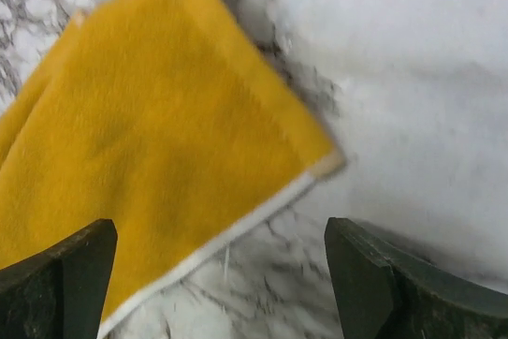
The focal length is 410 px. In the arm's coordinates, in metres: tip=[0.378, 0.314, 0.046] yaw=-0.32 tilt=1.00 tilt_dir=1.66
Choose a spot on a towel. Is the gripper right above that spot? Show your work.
Towel: pixel (155, 135)
Spot straight below the gripper: (255, 219)
Offset right in the image ≈ -0.043 m
Offset up in the image ≈ 0.036 m
Image right, in the arm's axes = (cos(yaw), sin(yaw)) = (cos(-0.32), sin(-0.32)) = (0.949, -0.315)
Image up, in the arm's axes = (-sin(yaw), cos(yaw)) = (0.315, 0.949)
Move = offset right × image right + offset up × image up = -0.043 × (0.949, -0.315) + 0.036 × (0.315, 0.949) = (-0.029, 0.048) m
New position = tip + move = (0.378, 0.314) + (-0.029, 0.048) = (0.349, 0.362) m
Length of the move = √((-0.029)² + 0.048²) = 0.056 m
Lined up (within 0.02 m)? 0.056 ≥ 0.02, so no
